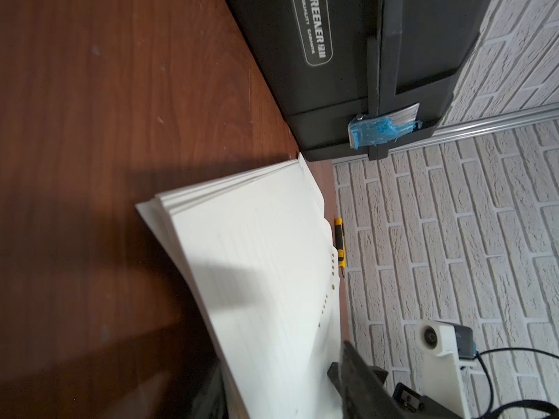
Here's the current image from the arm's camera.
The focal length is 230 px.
How far is the spot at pixel 423,306 from where the picture was taken? I need it in mm. Format: JSON
=> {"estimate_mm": 641}
Tell me if the spot at pixel 359,259 is nearer to the camera than 1000 mm. Format: JSON
=> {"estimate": true}
Estimate how far from the lens the spot at pixel 95,352 is. I need it in mm. Format: JSON
=> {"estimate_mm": 62}
Depth check: which is nearer the camera, the spot at pixel 429,273 or the spot at pixel 111,344? Format: JSON
=> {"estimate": "spot at pixel 111,344"}
So how far is the spot at pixel 429,273 from the spot at pixel 111,344? I need it in mm. Format: JSON
=> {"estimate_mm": 773}
Using depth, how far is the spot at pixel 346,280 from the spot at pixel 95,352? I need it in mm. Format: JSON
=> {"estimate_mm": 742}
